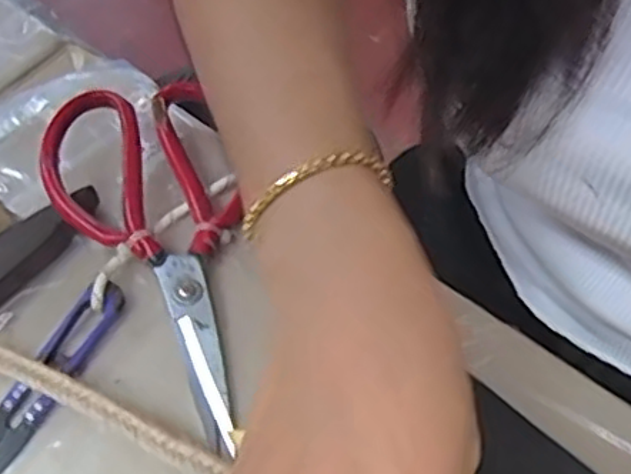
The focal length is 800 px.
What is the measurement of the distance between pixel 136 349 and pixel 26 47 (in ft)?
0.70

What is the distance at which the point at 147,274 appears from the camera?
0.38 m

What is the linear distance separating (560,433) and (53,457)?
21.3 cm

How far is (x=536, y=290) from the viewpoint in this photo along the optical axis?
348mm

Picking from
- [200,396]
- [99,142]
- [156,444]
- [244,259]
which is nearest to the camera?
[156,444]

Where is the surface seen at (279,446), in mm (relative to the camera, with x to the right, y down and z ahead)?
(-11, 63, 241)

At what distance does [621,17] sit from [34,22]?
0.38 metres

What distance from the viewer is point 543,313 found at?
355 mm

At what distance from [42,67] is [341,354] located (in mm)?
314

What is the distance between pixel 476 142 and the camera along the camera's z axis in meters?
0.24

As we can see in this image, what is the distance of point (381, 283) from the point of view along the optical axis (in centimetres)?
24.7

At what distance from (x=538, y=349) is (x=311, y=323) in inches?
5.86

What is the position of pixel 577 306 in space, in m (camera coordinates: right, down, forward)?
(0.109, 0.029, 0.329)

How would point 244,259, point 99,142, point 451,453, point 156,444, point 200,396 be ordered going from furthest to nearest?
point 99,142 → point 244,259 → point 200,396 → point 156,444 → point 451,453

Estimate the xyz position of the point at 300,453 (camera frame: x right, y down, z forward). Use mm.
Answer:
(-4, 63, 235)

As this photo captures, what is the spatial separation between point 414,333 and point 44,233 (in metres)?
0.21

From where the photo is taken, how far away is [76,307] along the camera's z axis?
36.9 cm

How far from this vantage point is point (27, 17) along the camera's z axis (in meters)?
0.49

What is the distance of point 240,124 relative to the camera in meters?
0.31

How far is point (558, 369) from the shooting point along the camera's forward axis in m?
0.35

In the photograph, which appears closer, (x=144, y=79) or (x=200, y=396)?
(x=200, y=396)

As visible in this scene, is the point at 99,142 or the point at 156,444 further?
the point at 99,142

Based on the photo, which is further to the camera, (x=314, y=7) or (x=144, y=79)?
(x=144, y=79)
